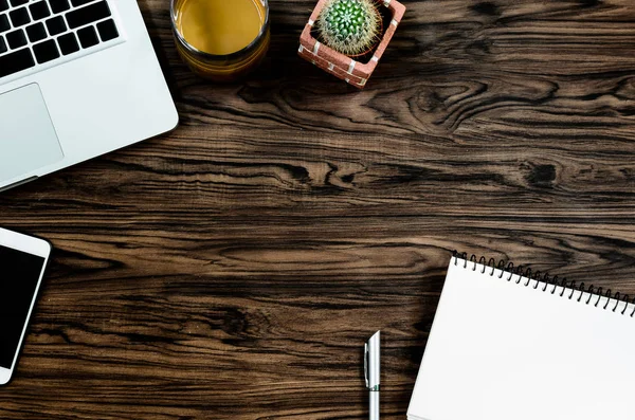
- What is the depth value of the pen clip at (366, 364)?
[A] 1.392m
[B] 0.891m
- B
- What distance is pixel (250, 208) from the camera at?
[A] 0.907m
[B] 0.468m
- A
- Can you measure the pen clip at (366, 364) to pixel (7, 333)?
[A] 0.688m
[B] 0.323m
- B
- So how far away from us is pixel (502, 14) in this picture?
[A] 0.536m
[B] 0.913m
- B
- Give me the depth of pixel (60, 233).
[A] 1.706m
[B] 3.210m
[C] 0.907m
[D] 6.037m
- C
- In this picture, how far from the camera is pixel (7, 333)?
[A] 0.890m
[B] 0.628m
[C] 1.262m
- A
